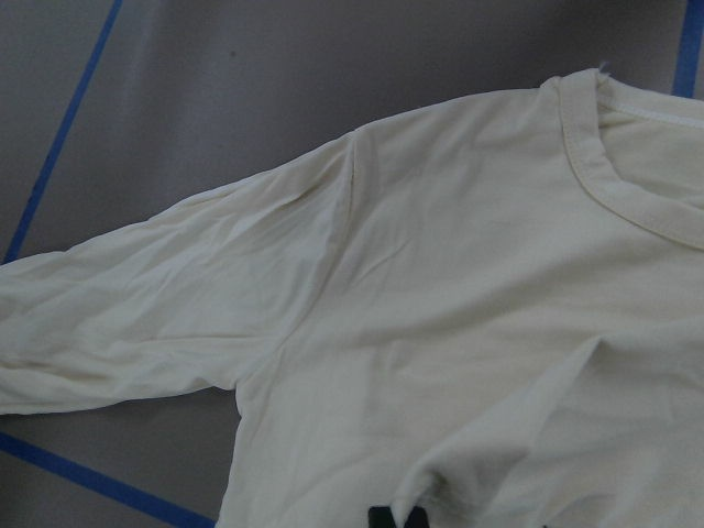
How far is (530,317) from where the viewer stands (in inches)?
9.97

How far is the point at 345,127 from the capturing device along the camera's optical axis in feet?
1.038

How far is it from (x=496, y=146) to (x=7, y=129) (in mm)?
370

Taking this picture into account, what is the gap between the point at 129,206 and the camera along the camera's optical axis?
0.343m

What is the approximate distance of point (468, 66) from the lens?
30.5cm

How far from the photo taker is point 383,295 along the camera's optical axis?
278 mm

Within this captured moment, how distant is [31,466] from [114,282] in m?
0.120

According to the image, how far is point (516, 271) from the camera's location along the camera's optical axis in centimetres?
26.3

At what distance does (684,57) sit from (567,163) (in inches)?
3.36

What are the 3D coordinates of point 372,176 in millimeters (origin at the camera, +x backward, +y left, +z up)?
(-301, -11, 51)

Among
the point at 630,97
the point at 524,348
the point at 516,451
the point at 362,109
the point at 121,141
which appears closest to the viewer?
the point at 516,451

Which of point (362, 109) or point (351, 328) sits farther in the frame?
point (362, 109)

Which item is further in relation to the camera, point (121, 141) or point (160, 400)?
point (121, 141)

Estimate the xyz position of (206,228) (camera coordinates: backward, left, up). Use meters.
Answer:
(-0.319, 0.092, 0.021)

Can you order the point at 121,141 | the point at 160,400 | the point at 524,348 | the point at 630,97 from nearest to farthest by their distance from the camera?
the point at 524,348
the point at 630,97
the point at 160,400
the point at 121,141

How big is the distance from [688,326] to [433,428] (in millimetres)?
124

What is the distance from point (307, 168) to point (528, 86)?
0.451 ft

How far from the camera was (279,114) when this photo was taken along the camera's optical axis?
0.332 metres

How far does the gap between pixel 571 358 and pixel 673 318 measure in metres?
0.054

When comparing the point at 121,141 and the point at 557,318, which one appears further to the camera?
the point at 121,141

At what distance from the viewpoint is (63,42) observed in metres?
0.407

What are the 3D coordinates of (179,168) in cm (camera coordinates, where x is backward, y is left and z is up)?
(-34.1, 11.6, 6.3)

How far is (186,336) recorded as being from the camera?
302 mm
